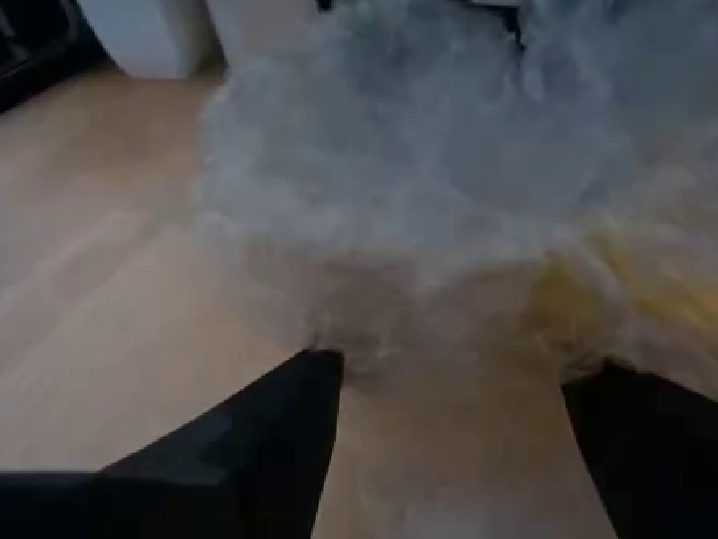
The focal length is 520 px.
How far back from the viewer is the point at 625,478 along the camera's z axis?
0.258 feet

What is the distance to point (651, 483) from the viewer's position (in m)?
0.072

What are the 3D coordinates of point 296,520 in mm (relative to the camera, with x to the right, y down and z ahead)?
(-9, 37, 78)

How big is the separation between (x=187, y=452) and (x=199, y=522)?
0.014 meters

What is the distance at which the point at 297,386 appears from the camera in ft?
0.269

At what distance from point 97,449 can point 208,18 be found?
0.965ft

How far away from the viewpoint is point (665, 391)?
75 mm

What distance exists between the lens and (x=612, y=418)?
8.2 centimetres

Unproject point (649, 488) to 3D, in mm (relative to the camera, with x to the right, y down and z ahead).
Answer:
(42, 32, 72)

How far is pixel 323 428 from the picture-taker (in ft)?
0.297

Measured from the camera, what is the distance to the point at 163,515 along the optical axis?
4.4 cm

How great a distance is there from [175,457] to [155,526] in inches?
0.76

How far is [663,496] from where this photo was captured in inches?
2.71

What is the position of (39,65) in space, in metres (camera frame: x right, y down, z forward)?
(-0.261, -0.167, 0.448)

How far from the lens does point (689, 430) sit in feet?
0.210
